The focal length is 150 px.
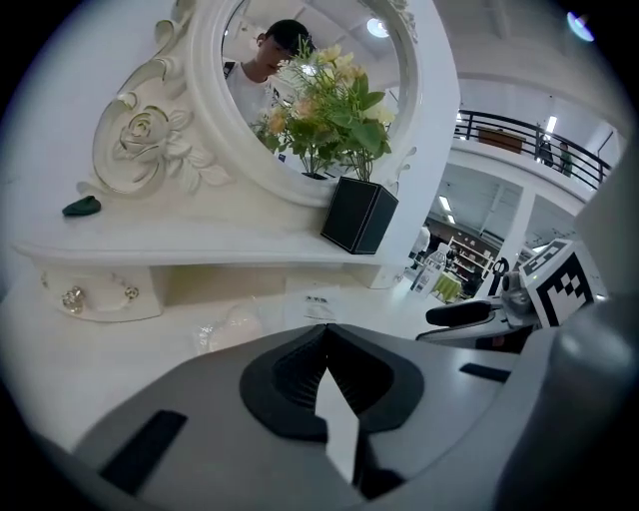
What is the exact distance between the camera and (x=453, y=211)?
8.258ft

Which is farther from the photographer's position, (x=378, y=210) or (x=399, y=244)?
(x=399, y=244)

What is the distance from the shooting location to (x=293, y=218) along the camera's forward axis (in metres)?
0.275

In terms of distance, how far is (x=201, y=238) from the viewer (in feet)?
0.430

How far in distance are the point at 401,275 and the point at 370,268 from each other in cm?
13.0

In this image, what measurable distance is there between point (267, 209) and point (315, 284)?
169 mm

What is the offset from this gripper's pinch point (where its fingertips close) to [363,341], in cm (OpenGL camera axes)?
(1.6, 0.3, 3.3)

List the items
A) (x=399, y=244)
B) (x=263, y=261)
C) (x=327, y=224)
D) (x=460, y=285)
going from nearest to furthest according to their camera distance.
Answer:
(x=263, y=261) → (x=327, y=224) → (x=399, y=244) → (x=460, y=285)

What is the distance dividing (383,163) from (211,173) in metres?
0.372

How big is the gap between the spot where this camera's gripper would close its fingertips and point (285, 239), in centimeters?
14.1

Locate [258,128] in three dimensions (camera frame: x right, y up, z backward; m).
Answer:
(-0.139, 0.276, -0.262)

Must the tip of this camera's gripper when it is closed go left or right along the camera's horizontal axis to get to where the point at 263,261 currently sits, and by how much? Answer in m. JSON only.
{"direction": "left", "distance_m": 0.068}

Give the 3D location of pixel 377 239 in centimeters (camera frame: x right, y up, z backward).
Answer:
(10.8, 2.7, -27.8)

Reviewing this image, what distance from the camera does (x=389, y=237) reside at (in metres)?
0.524

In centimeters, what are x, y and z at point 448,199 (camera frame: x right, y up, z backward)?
(270.5, 114.7, -254.2)

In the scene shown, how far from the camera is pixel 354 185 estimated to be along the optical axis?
238mm

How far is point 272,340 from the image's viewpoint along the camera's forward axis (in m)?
0.079

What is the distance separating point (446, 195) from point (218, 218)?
3.860 metres

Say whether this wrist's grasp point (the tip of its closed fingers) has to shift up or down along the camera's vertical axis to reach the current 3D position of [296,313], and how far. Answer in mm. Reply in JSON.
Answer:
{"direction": "down", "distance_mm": 35}

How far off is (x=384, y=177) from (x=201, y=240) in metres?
0.402

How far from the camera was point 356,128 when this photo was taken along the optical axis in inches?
5.08

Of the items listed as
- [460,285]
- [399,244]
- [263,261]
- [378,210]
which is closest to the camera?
[263,261]

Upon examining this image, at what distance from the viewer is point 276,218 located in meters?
0.257

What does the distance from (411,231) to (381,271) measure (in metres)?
0.527

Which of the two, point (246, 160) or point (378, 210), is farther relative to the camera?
point (378, 210)

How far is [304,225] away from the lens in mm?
294
